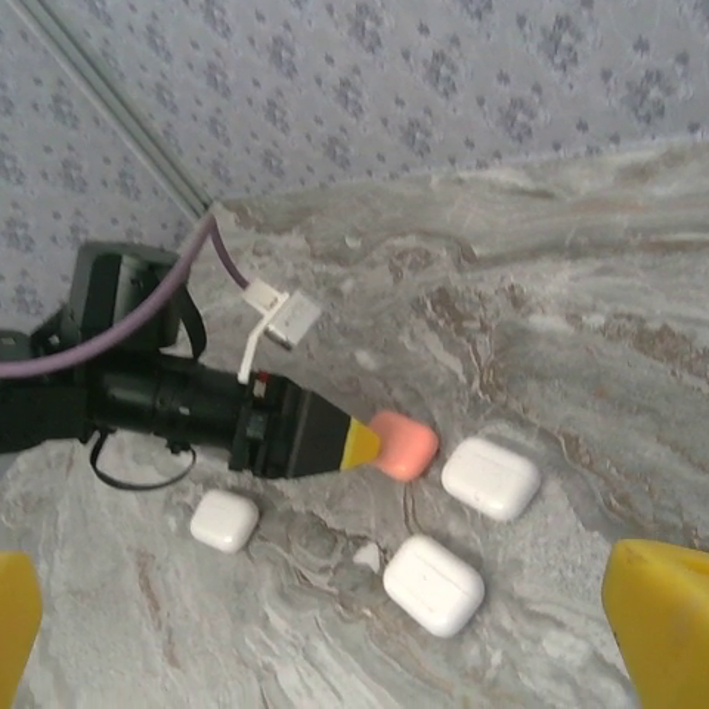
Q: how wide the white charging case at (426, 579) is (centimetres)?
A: Best guess: 5.7 centimetres.
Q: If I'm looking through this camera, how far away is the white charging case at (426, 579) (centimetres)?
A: Looks like 34.3 centimetres.
